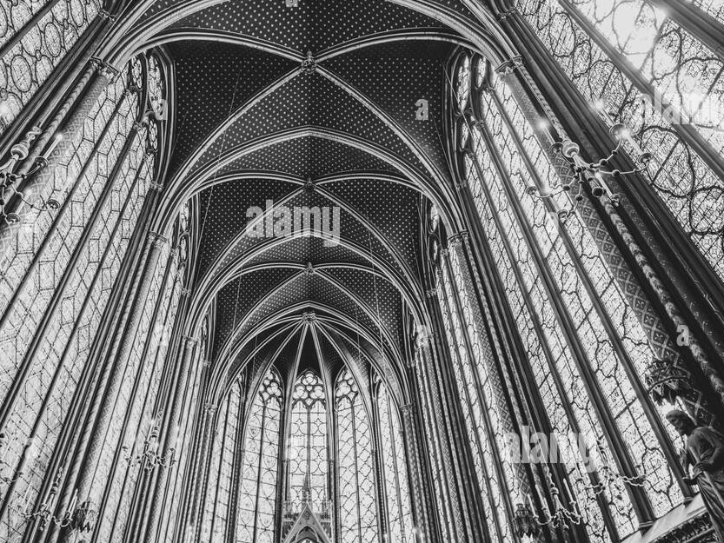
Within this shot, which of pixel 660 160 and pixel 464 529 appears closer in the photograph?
pixel 660 160

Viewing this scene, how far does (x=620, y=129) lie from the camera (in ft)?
24.9

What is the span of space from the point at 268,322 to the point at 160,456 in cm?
1018

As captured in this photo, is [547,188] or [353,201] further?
[353,201]

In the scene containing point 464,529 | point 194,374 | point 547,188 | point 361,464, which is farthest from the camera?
point 361,464

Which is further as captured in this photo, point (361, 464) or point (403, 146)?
point (361, 464)

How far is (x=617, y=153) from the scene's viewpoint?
8858 millimetres

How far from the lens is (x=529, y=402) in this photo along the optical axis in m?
11.7

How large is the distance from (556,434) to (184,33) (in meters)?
13.3

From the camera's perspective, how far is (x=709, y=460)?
6.10m

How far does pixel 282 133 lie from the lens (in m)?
17.9

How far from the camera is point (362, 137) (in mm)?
18168

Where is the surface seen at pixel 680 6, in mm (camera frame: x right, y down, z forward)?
(4191, -3561, 7672)

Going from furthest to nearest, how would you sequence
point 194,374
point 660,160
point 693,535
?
point 194,374 > point 660,160 > point 693,535

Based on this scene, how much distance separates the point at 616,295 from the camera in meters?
9.27

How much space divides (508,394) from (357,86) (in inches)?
410

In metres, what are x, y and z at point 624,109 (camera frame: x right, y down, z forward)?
(4.09, -2.57, 8.99)

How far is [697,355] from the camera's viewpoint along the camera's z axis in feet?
22.5

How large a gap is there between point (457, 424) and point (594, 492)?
7.12 metres

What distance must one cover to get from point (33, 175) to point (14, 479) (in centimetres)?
544

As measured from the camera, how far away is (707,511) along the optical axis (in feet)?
21.6

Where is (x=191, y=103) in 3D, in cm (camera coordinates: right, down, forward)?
(-554, -542, 1640)

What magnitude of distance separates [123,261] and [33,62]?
5639mm
